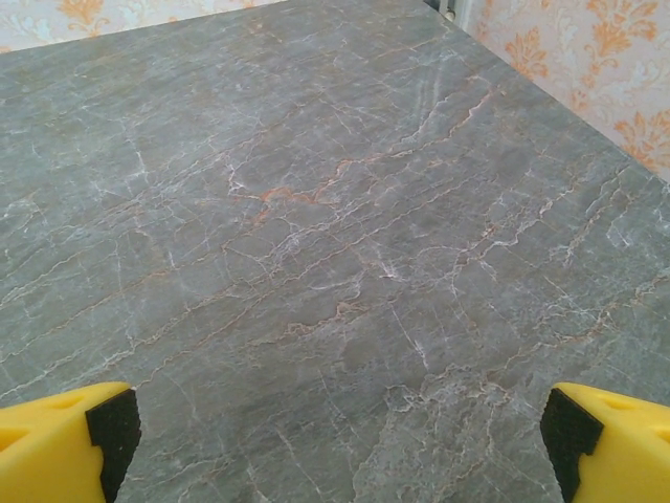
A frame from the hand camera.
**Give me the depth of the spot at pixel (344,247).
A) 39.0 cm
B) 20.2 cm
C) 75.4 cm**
B

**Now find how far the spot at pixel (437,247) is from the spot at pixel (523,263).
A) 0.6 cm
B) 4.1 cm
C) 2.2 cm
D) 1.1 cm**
B

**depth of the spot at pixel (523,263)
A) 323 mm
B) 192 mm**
B

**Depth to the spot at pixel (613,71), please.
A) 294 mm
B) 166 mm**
A

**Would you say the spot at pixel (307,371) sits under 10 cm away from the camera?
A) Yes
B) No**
B

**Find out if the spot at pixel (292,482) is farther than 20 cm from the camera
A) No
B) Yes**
A

